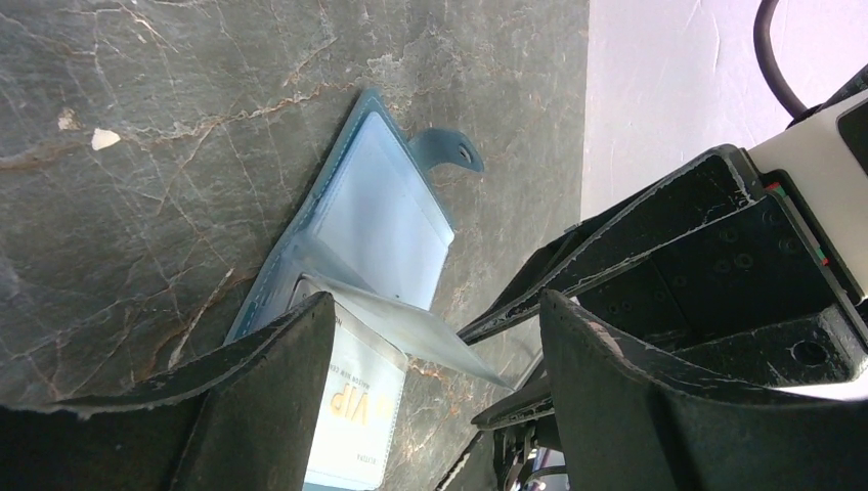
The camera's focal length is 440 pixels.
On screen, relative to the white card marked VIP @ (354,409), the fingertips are higher.
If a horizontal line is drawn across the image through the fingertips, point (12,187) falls above it.
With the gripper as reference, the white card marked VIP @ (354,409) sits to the left.
